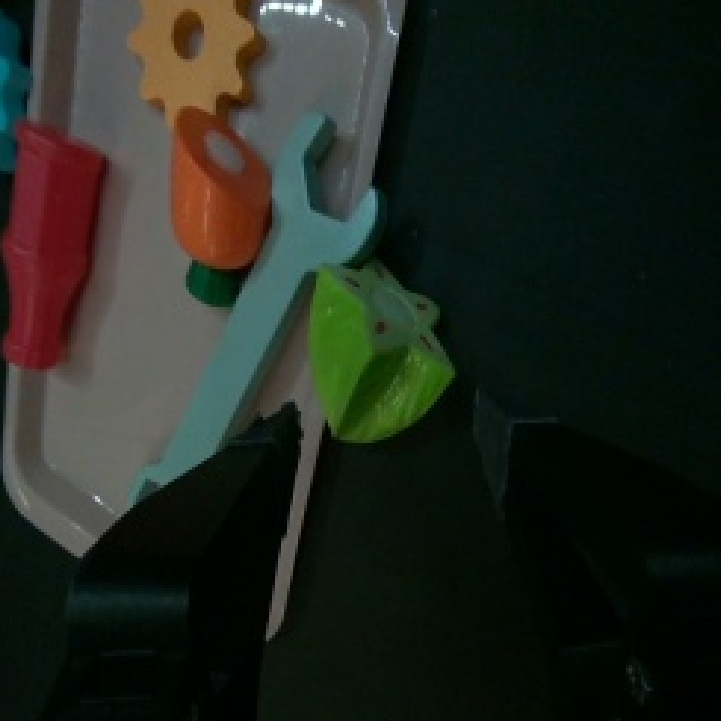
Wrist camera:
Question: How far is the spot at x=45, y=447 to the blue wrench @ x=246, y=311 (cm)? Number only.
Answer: 16.5

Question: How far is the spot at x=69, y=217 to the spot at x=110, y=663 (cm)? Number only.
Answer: 22.5

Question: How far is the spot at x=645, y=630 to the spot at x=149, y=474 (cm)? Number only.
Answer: 23.4

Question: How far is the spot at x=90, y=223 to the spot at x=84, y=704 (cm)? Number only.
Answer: 24.0

